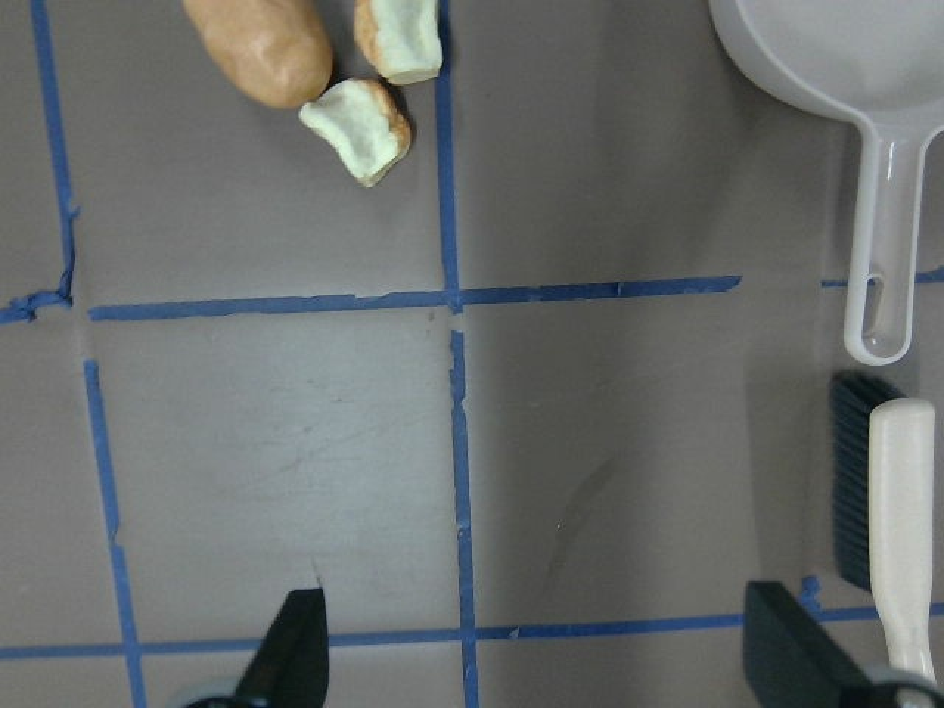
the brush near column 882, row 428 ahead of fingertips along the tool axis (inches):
10
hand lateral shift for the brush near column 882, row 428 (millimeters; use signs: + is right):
226
